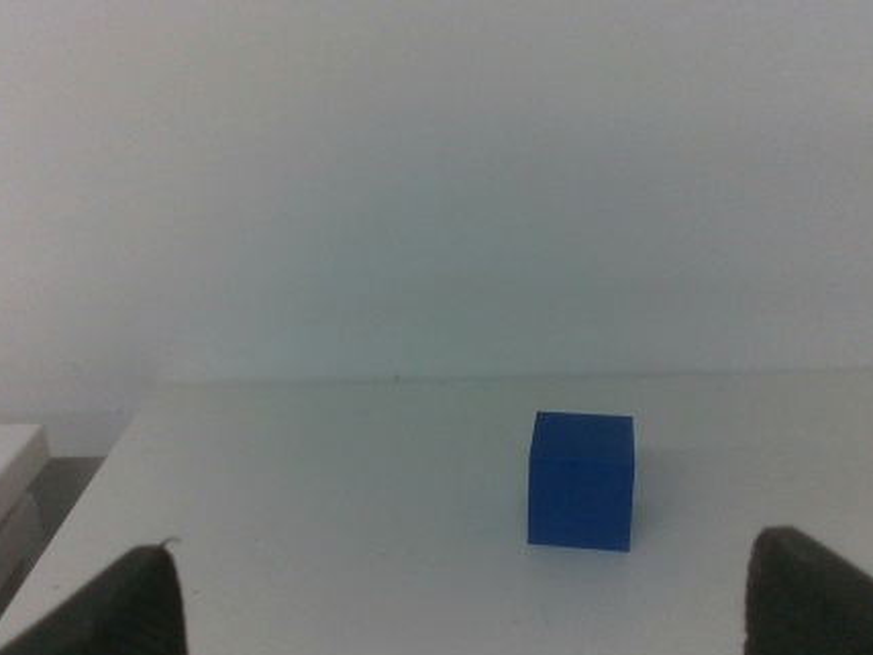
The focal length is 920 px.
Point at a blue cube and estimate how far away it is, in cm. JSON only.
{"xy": [578, 480], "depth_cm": 44.9}
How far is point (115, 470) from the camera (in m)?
0.551
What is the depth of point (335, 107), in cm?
57.0
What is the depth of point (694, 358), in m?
0.633
